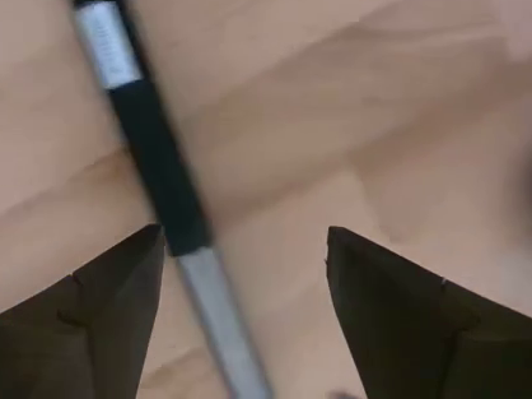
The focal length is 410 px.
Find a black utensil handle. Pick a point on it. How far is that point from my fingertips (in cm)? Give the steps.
Where the fingertips would meet: at (252, 243), depth ≈ 10.9 cm
Black utensil handle: at (107, 28), depth ≈ 13.7 cm
Forward = object depth - fingertip depth = 13.7 - 10.9 = 2.8 cm
Right of the fingertips ≈ -4.6 cm
Down from the fingertips ≈ -6.6 cm
Straight-line distance = √(forward² + right² + down²) = √(2.8² + (-4.6)² + (-6.6)²) = 8.5 cm
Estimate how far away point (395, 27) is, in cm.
16.2
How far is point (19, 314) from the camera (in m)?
0.06
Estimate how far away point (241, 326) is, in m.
0.17
